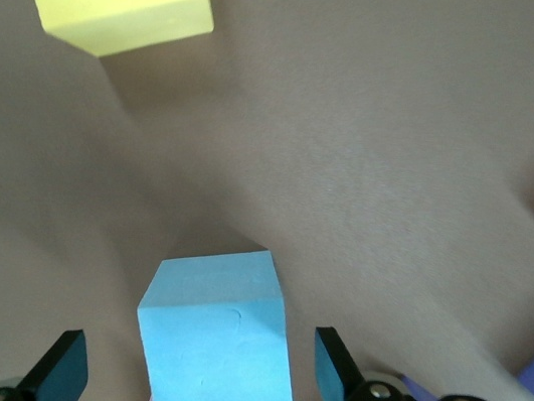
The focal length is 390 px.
Prompt: Suppose the yellow block at column 107, row 1 stays put and the light blue block at column 211, row 310 gets nudged toward it. Seen from the camera, does the light blue block at column 211, row 310 slide left or right?
Response: Left.

Prompt: Which direction, right or left, would you tug the purple block at column 531, row 379 to get it farther from the middle of the image?
Response: Right.

Prompt: If you stood in front of the camera looking at it, would the yellow block at column 107, row 1 be on your left?
Response: No.

Prompt: Does reaching the purple block at column 531, row 379 with the camera take a longer move than reaching the yellow block at column 107, row 1?
Response: Yes.

Prompt: Scanning the photo bottom row first and moving up, which gets encountered later, the yellow block at column 107, row 1 or the purple block at column 531, row 379?
Response: The yellow block.

Prompt: If a person looks straight into the lens, is the purple block at column 531, row 379 on their left side relative to the light blue block at column 211, row 310?
Response: Yes.

